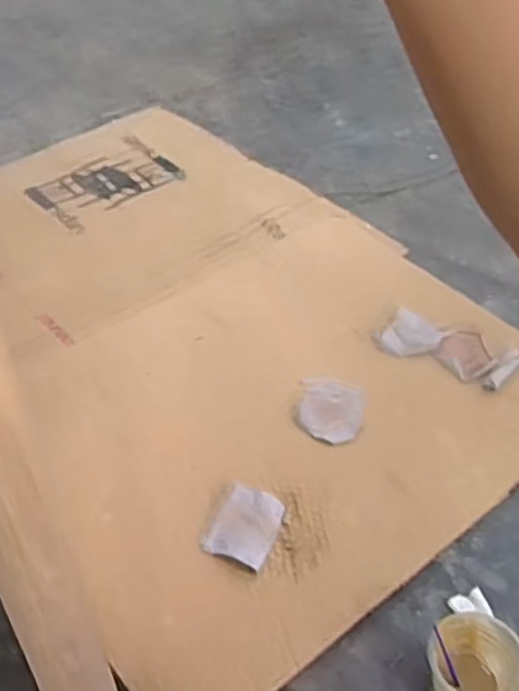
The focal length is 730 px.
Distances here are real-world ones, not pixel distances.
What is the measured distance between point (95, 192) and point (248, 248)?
1.418 ft

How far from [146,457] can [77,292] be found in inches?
18.40

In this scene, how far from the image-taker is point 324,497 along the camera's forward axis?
3.685 ft

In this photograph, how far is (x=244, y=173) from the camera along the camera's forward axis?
69.88 inches

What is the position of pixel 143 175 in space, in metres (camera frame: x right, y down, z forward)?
(-0.279, -0.409, 1.793)

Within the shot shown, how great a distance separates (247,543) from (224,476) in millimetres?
133

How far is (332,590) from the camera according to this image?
3.294 feet

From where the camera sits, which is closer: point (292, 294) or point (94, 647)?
point (94, 647)

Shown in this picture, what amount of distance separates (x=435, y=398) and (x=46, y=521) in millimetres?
1033

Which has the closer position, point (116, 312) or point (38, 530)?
point (38, 530)

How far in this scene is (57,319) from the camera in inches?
55.94

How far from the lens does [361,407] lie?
125.4 cm

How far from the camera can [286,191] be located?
1.713 m

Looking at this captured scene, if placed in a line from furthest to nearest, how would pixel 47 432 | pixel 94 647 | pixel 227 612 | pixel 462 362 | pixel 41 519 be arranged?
pixel 462 362
pixel 47 432
pixel 227 612
pixel 94 647
pixel 41 519

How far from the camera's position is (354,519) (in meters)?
1.094

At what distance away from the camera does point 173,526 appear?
106.9cm

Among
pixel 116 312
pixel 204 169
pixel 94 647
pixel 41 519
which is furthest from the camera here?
pixel 204 169

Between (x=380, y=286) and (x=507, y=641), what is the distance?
76.7 cm

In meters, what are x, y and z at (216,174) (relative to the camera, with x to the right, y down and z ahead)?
(-0.102, -0.407, 1.769)

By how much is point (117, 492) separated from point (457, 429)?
562 millimetres

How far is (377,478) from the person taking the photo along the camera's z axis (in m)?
1.158

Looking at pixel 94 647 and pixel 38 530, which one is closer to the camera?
pixel 38 530

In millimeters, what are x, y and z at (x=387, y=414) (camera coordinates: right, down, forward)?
(220, 119, 1248)
